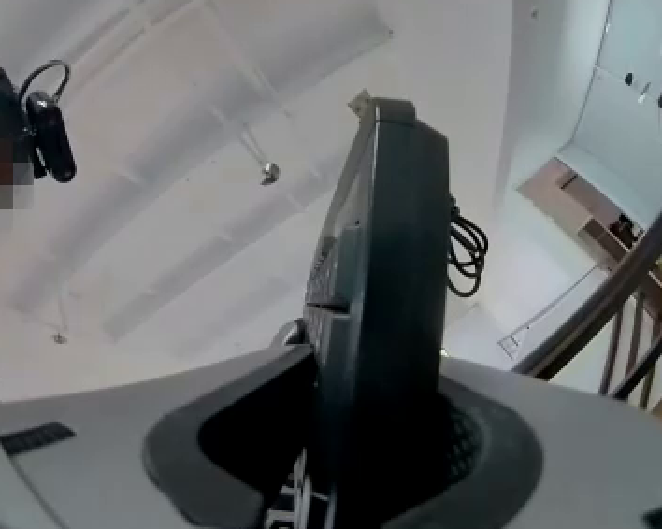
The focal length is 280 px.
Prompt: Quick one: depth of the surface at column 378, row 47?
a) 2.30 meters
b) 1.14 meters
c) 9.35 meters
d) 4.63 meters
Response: a) 2.30 meters

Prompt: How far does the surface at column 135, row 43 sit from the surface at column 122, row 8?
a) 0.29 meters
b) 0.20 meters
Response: a) 0.29 meters

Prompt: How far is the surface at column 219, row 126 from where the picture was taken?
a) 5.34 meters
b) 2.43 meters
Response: b) 2.43 meters

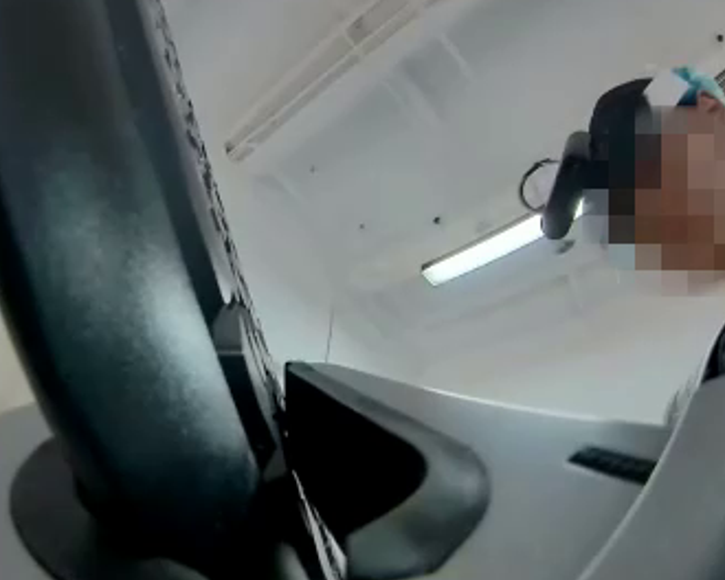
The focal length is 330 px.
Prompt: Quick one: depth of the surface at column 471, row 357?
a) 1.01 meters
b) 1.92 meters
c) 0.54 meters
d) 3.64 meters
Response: d) 3.64 meters

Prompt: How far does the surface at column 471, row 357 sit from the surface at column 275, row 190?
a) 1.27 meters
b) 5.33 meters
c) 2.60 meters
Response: c) 2.60 meters

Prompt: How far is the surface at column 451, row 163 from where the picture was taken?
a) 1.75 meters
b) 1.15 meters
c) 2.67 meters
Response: c) 2.67 meters

